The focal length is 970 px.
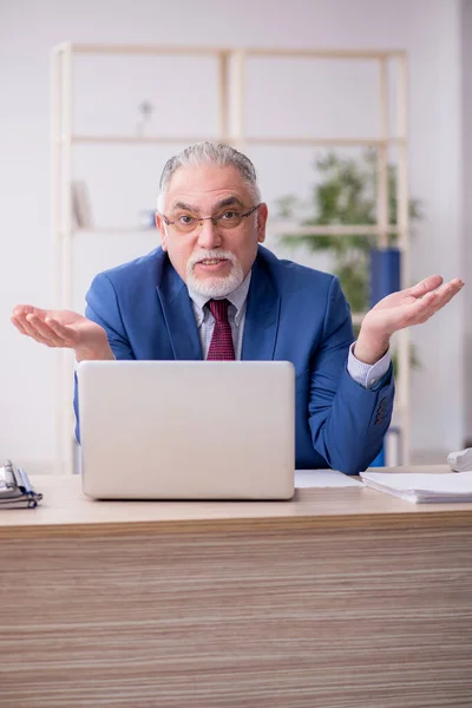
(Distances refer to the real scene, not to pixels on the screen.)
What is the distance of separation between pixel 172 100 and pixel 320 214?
1227 millimetres

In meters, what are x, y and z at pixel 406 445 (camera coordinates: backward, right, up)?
(-5.42, 0.95, -0.51)

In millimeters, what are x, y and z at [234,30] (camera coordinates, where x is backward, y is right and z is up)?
(-6359, -12, 2124)

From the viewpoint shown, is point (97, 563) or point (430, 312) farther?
point (430, 312)

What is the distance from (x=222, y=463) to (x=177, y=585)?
0.22m

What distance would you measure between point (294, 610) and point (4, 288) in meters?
5.05

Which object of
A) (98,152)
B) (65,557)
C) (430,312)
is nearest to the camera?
(65,557)

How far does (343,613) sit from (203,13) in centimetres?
555

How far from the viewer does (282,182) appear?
6.35m

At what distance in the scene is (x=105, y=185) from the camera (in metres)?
6.18

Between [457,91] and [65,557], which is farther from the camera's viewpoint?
[457,91]

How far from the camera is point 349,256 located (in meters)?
6.11

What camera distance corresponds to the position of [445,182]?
6461mm

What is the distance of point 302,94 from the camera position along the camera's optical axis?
6.39m

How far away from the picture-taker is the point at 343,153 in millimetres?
6293

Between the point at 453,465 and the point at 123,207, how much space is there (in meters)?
4.52

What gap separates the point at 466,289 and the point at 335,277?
4019 millimetres

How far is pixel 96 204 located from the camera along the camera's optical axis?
6180mm

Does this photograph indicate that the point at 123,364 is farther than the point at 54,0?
No

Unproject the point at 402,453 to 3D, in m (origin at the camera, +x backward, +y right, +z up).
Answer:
(-5.51, 0.95, -0.57)

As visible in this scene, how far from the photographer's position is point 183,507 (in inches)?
59.4

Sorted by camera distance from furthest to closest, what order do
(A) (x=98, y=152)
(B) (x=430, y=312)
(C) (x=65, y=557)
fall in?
(A) (x=98, y=152) → (B) (x=430, y=312) → (C) (x=65, y=557)

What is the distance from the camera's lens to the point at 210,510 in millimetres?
1485
